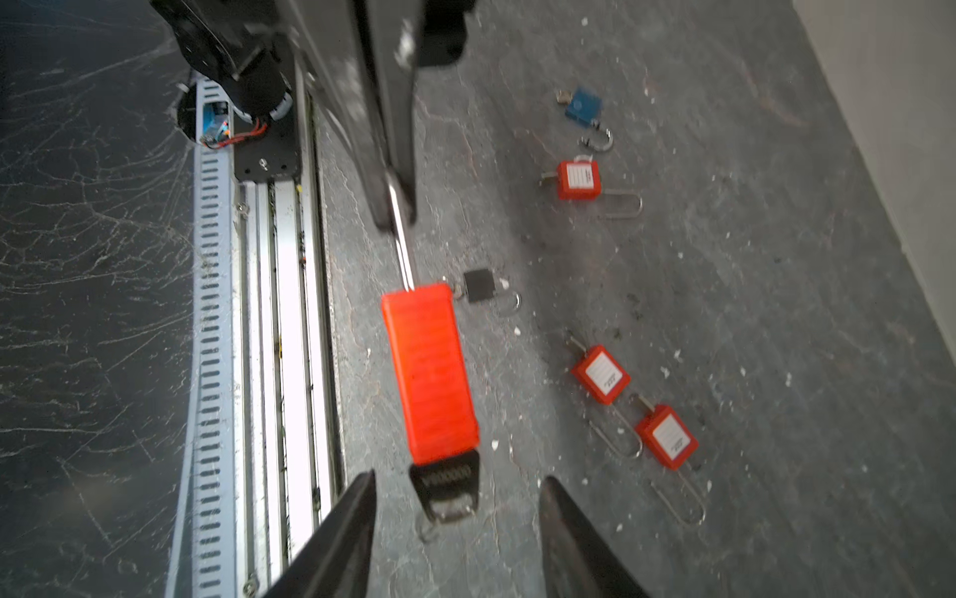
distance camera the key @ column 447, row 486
Approx. 4.1 inches
